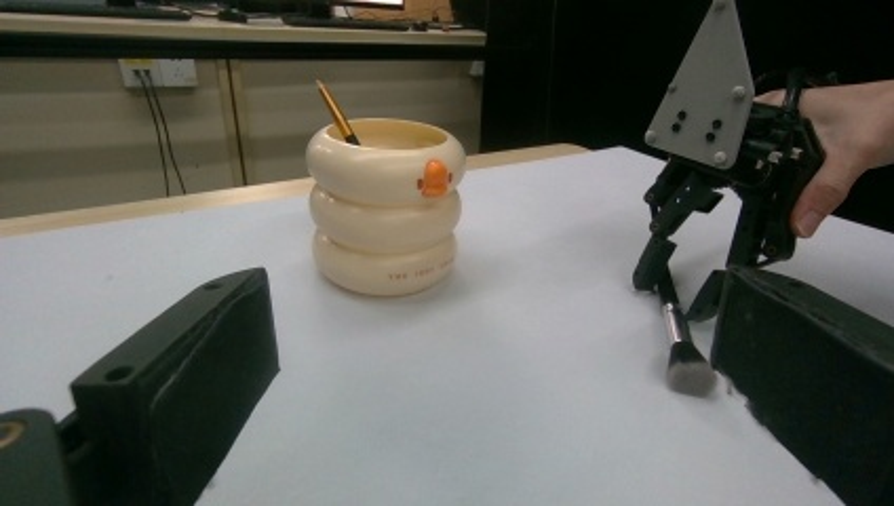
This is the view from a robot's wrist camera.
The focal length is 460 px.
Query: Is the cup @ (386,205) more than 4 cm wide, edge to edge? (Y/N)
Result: Y
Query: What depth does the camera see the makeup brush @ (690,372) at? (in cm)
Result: ~24.2 cm
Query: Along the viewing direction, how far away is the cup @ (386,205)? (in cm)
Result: ~26.8 cm
